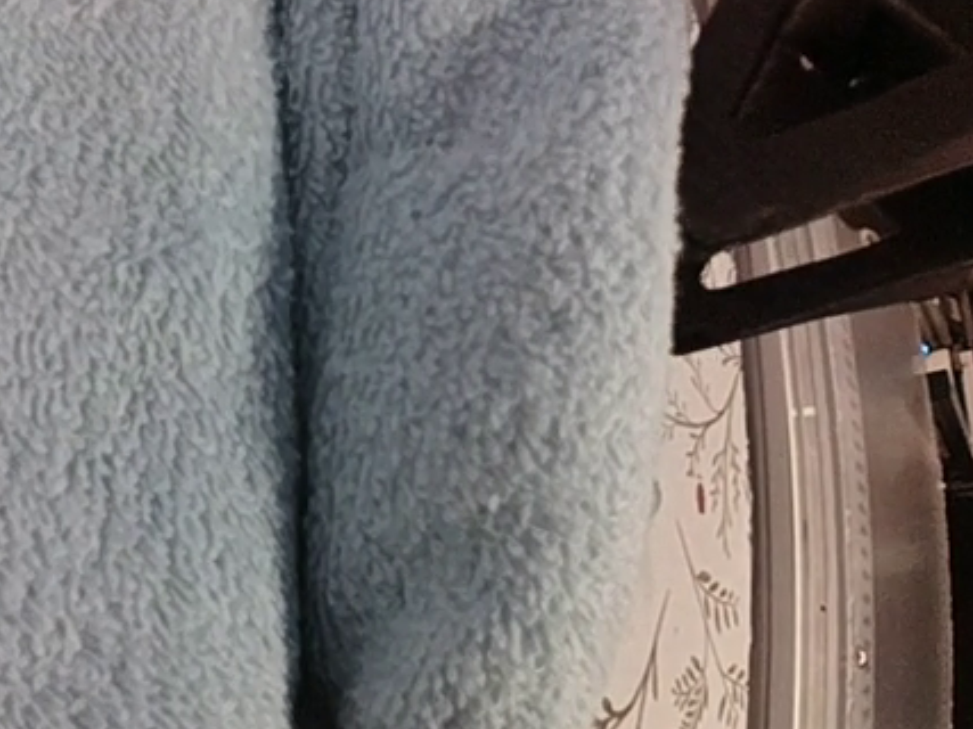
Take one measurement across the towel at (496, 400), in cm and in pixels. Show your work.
Real size ≈ 3.8 cm
Opposite edges: (306, 400), (659, 400)
Size in pixels = 659 - 306 = 353 px
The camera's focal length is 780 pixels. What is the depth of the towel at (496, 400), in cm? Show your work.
Distance from the camera = focal length · real size / size in pixels = 780 · 3.8 / 353 = 8.4 cm
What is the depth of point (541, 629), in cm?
7.1
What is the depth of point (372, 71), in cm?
8.3
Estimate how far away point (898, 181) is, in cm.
8.9
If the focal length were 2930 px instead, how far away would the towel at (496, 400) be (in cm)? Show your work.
Distance from the camera = focal length · real size / size in pixels = 2930 · 3.8 / 353 = 31.5 cm
